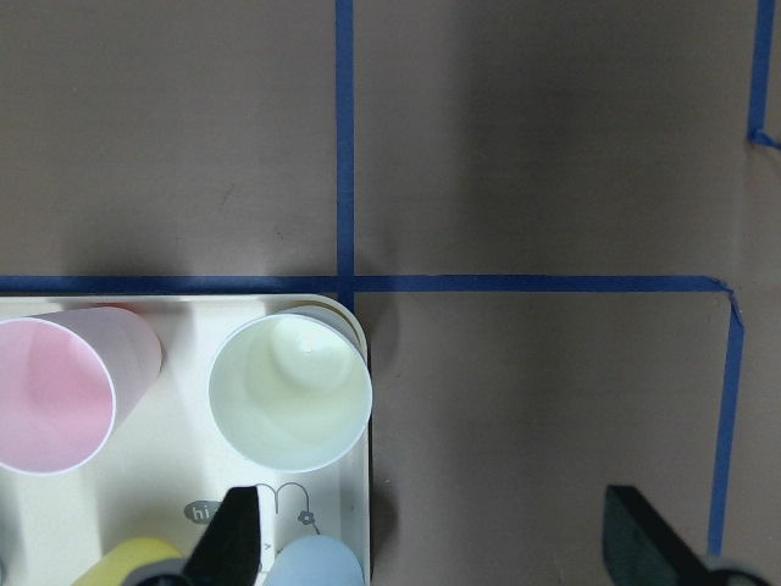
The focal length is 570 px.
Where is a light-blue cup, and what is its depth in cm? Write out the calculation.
Pixel: (319, 560)
Opposite edges: (276, 560), (356, 560)
Size in pixels = 356 − 276 = 80 px
Physical size ≈ 4.8 cm
Depth = focal length × physical size / size in pixels = 570 × 4.8 / 80 = 34.2 cm
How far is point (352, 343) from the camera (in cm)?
26.4
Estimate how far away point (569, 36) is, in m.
0.320
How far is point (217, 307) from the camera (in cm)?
33.7
